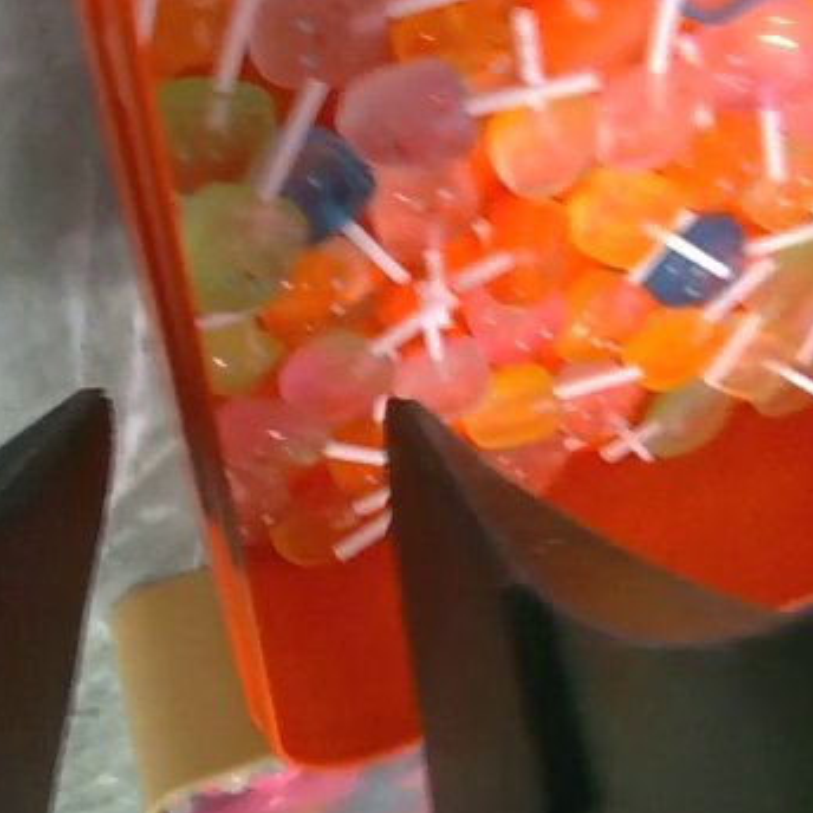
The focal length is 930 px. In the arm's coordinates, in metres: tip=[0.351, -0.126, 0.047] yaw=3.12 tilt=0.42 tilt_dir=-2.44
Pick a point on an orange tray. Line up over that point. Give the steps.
Orange tray: pixel (795, 511)
Going straight down, the gripper lands at: (212, 331)
Gap right in the picture ~ 0.137 m
Gap up in the picture ~ -0.068 m
Picture right, in the arm's axes = (cos(yaw), sin(yaw)) = (cos(3.12), sin(3.12)) = (-1.000, 0.022)
Picture up, in the arm's axes = (-sin(yaw), cos(yaw)) = (-0.022, -1.000)
Move = gap right * picture right + gap up * picture up = 0.137 * (-1.000, 0.022) + (-0.068) * (-0.022, -1.000) = (-0.136, 0.071) m
Target = tip + move = (0.351, -0.126) + (-0.136, 0.071) = (0.215, -0.055) m
Length of the move = sqrt((-0.136)**2 + 0.071**2) = 0.153 m
Lined up before the move (within 0.02 m)? 0.153 >= 0.02, so no
